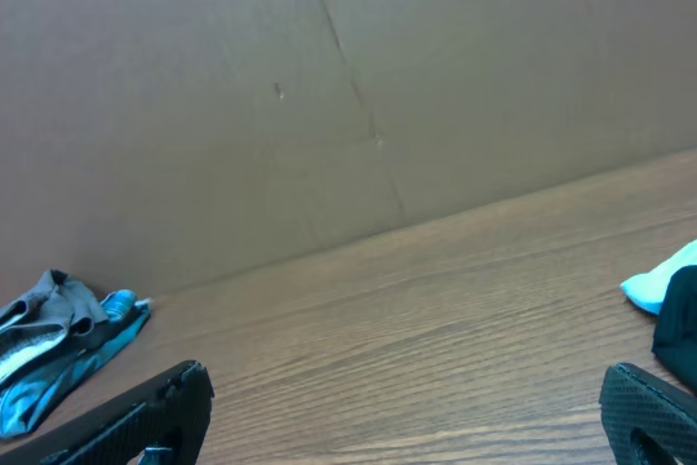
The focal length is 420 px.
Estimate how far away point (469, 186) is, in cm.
62.9
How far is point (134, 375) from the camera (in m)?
0.52
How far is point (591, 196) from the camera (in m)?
0.54
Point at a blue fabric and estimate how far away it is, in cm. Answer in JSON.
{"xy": [38, 389], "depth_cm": 50.0}
